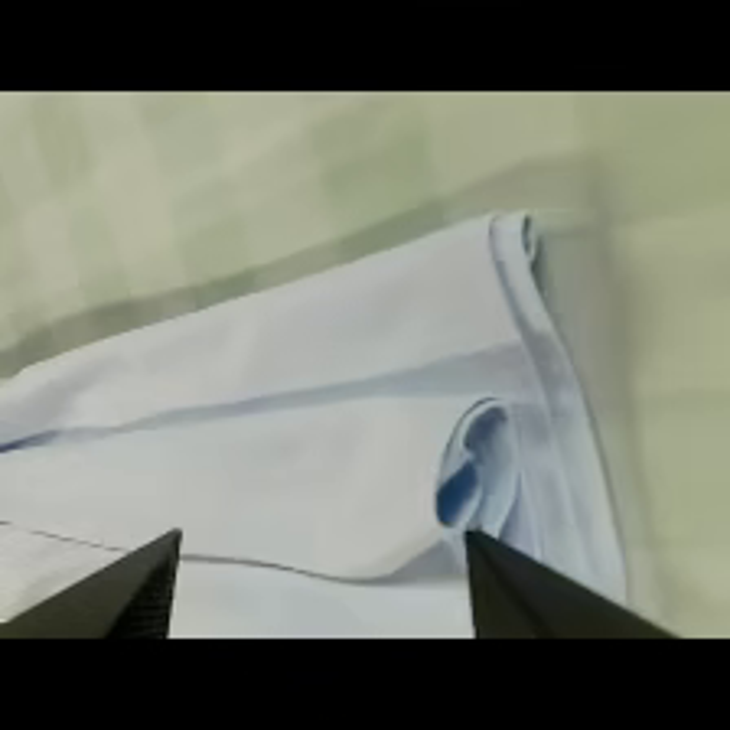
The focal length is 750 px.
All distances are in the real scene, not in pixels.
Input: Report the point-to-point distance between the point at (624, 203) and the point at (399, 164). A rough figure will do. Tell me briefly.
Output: Best guess: 7 centimetres.
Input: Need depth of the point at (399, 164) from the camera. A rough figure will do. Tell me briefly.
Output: Depth: 21 centimetres.
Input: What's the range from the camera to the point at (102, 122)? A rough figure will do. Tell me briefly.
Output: 30 centimetres from the camera.
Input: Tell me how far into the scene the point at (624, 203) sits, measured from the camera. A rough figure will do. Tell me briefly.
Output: Somewhere near 17 centimetres.
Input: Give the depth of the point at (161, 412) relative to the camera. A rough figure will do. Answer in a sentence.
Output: The camera is 32 centimetres from the point at (161, 412).
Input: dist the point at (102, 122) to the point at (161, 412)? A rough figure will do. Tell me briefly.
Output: Estimated: 12 centimetres.
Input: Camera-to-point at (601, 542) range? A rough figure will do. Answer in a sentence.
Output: I'd estimate 20 centimetres.
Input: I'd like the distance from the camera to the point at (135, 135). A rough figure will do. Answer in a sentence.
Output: It's about 29 centimetres away.
